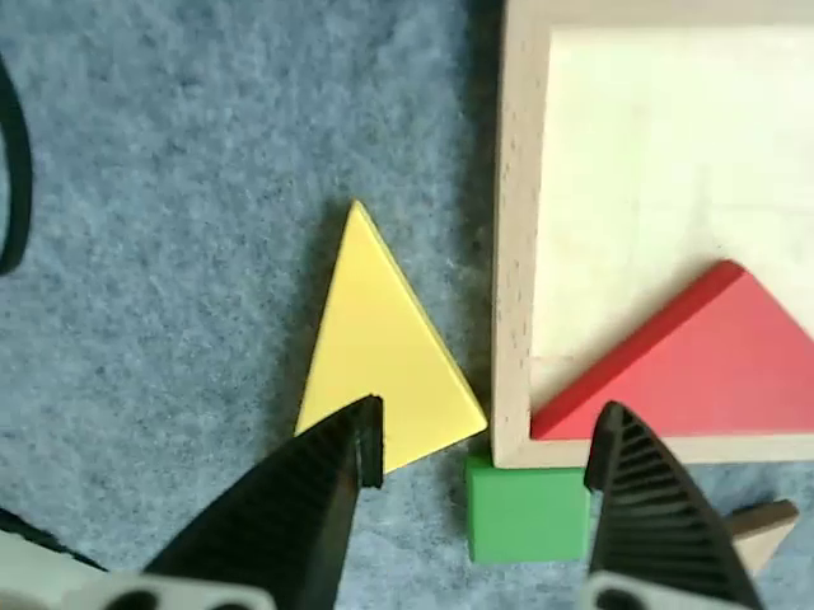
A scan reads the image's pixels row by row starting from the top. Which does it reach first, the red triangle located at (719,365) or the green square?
the red triangle
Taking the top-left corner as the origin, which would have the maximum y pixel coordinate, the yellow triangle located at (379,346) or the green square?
the green square
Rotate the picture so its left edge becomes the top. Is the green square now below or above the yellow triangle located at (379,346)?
below
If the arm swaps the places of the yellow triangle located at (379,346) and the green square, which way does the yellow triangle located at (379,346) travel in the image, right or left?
right
